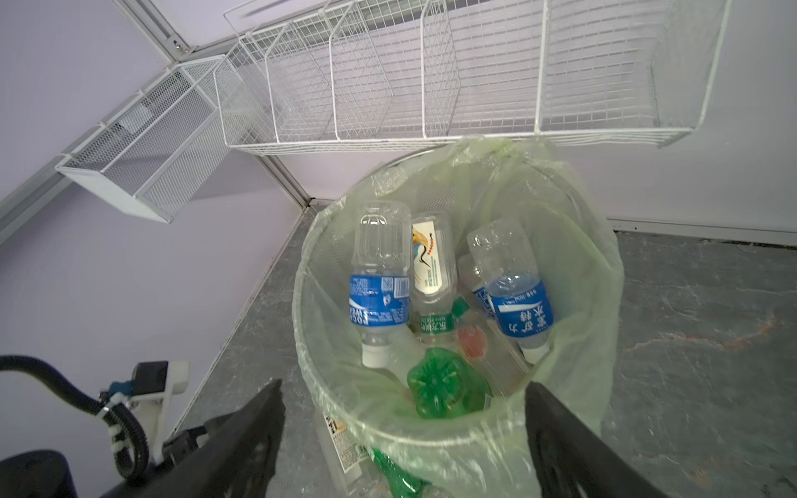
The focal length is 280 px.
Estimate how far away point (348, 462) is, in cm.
38.0
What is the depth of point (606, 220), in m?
0.203
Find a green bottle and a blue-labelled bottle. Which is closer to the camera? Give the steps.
Green bottle: at (449, 389), depth: about 24.6 cm
Blue-labelled bottle: at (383, 232), depth: about 31.9 cm
Compare the depths: 24.6 < 31.9
Closer: green bottle
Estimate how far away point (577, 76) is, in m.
0.355
